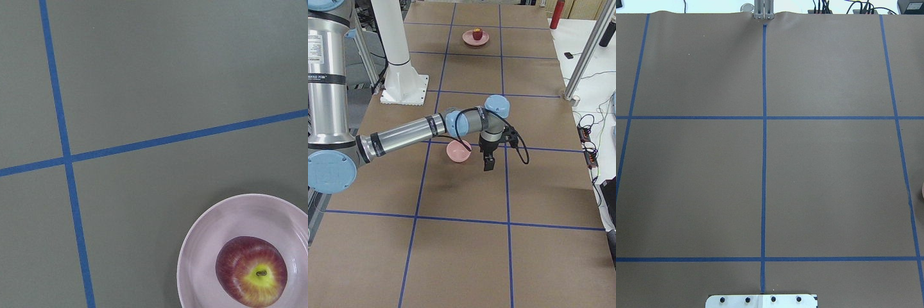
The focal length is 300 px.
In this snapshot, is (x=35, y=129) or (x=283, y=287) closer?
(x=283, y=287)

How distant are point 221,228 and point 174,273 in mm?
85

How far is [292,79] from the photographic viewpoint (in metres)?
0.429

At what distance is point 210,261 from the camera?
382mm

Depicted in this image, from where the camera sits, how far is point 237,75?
430mm

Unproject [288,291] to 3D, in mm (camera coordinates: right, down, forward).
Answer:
(173, 178, 376)

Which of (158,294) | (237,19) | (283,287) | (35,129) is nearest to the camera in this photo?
(283,287)

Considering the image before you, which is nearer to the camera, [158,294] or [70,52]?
[158,294]

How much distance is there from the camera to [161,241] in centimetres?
39.1

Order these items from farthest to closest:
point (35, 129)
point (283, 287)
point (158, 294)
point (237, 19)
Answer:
point (237, 19), point (35, 129), point (158, 294), point (283, 287)

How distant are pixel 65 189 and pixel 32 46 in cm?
21.2

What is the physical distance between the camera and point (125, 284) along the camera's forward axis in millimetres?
382

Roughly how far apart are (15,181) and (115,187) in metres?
0.132

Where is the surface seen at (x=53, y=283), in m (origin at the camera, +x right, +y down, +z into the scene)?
(-0.128, 0.164, 0.382)

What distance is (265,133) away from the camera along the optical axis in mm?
416

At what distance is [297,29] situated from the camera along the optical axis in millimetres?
443

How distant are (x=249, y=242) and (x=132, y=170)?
17.4 centimetres

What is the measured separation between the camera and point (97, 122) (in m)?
0.419

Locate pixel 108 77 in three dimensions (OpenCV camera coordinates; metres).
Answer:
(-0.065, -0.110, 0.430)

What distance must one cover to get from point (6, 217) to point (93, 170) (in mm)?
126

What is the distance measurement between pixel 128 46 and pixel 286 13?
24.7cm

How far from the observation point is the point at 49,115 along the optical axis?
0.420 m
